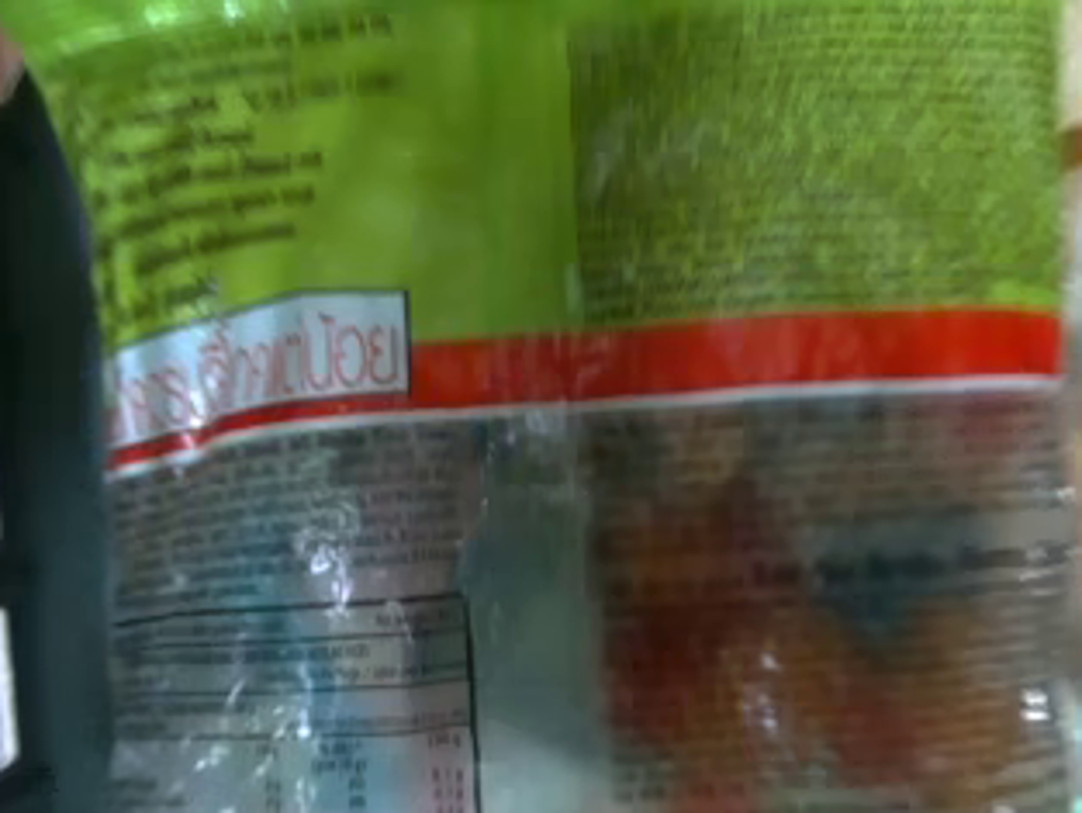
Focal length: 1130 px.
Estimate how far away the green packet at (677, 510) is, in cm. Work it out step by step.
Physical size ≈ 12.3 cm
Endpoints: (113, 528), (1059, 498)
Apparent size = √((1059 - 113)² + (528 - 498)²) = 946 px
Distance from the camera = focal length · physical size / apparent size = 1130 · 12.3 / 946 = 14.7 cm
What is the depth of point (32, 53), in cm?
14.9
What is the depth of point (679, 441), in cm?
13.7
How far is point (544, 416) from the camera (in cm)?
13.7
